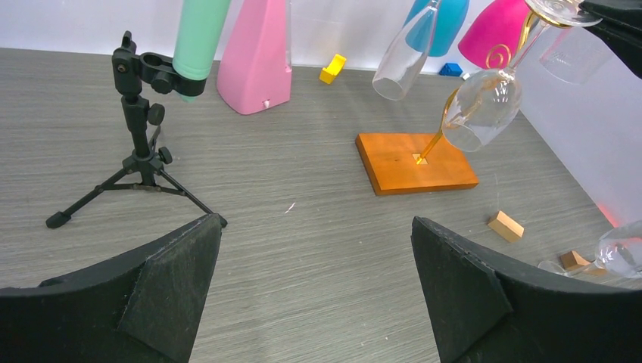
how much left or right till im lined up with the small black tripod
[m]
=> 0.143 to the left
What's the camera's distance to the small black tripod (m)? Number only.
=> 0.275
